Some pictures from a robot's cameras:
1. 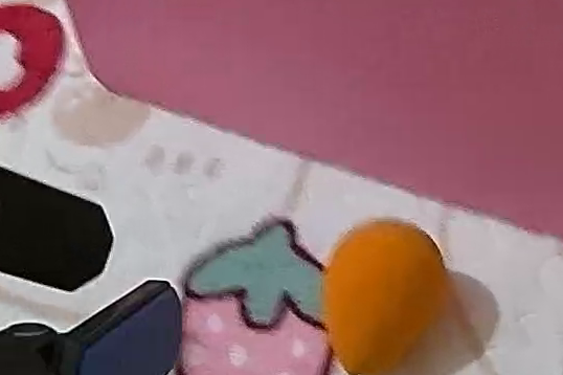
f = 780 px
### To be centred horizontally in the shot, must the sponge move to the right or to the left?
left

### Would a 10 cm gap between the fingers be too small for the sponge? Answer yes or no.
no

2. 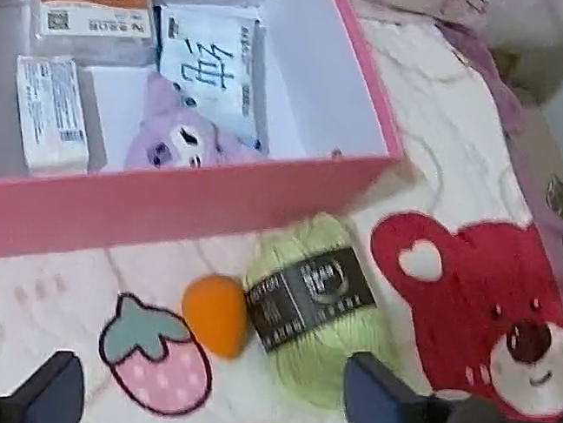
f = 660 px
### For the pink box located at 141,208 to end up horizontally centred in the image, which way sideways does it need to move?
right

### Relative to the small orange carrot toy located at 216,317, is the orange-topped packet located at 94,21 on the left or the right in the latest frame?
left

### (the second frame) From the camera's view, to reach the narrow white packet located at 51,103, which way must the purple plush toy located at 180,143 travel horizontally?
left

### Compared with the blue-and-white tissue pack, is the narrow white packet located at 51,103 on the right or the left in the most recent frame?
left

